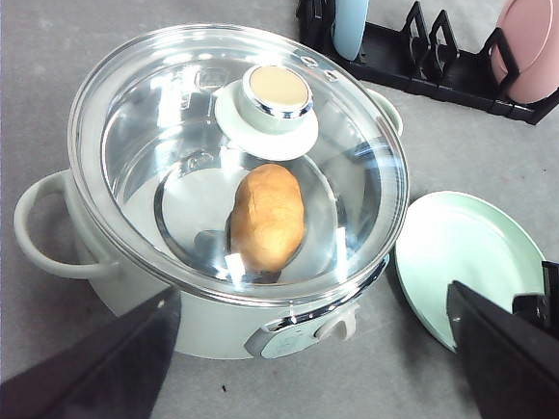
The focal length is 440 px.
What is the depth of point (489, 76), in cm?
70.8
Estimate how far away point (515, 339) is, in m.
0.088
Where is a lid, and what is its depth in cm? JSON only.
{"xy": [191, 106], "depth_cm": 38.7}
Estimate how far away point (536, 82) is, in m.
0.622
